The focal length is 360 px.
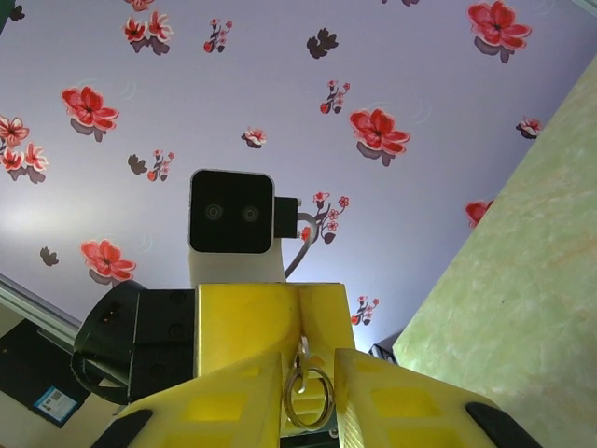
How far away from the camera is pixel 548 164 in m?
0.51

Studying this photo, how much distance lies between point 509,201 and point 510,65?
272mm

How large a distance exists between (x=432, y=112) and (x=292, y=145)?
26.4cm

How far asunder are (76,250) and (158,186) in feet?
0.71

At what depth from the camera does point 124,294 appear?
0.23m

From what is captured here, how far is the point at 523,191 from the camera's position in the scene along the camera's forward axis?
1.747ft

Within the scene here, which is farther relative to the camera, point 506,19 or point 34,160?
point 34,160

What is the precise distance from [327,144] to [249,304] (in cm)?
60.9

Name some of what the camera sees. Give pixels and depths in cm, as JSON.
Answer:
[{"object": "key", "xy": [300, 357], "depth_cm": 9.5}]

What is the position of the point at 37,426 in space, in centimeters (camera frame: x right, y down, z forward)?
(-56.9, 43.5, 77.8)

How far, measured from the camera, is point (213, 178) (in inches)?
7.12

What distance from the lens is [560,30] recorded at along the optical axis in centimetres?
63.4

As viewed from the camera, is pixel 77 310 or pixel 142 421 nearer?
pixel 142 421

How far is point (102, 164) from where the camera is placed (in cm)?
70.3

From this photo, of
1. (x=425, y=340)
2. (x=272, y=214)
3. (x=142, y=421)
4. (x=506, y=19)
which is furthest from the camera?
(x=506, y=19)

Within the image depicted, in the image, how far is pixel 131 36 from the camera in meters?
0.67

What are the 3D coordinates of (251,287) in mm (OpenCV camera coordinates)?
(-14, 18, 103)

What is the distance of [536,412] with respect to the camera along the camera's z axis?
1.029 feet
